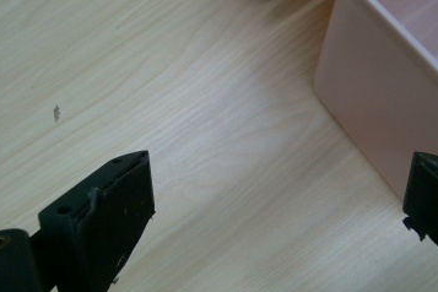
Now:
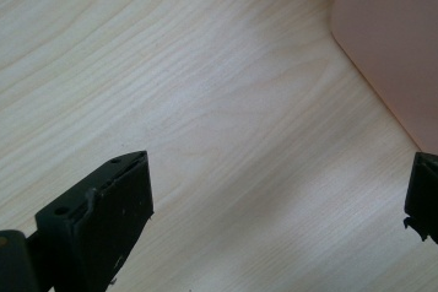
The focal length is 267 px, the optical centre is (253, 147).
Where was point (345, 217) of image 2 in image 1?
[328, 240]
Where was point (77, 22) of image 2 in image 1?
[124, 85]
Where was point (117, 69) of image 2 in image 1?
[151, 119]
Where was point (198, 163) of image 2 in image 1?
[209, 194]
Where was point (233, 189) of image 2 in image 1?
[237, 215]
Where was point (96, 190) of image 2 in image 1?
on the gripper
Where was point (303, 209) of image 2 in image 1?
[293, 232]
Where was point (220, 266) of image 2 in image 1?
[225, 279]
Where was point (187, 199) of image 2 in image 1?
[200, 222]
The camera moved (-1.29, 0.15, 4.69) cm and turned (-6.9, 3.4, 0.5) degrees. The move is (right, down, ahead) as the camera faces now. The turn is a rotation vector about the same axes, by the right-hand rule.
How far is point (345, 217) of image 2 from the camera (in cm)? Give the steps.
In image 1: (328, 240)
Lens distortion: small
With the camera's turn undone = (328, 240) rotated by (6.9, -3.4, -0.5) degrees = (310, 204)
Parallax in x = 310 − 345 = -35 px
Pixels from centre = 310 − 253 = 57 px
Depth = (focal length × move right − pixels from centre × move ahead) ÷ parallax = (267 × (-1.29) − 57 × 4.69) ÷ (-35) = (-344.43 − 267.33) ÷ (-35) = -611.76 ÷ (-35) = 17.5 cm
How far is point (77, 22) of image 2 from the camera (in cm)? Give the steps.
In image 1: (124, 85)
Lens distortion: small
With the camera's turn undone = (124, 85) rotated by (6.9, -3.4, -0.5) degrees = (98, 49)
Parallax in y = 49 − 22 = 27 px
Pixels from centre = 49 − 147 = -98 px
Depth = (focal length × move down − pixels from centre × move ahead) ÷ parallax = (267 × 0.15 − (-98) × 4.69) ÷ 27 = (40.05 − (-459.62)) ÷ 27 = 499.67 ÷ 27 = 18.5 cm
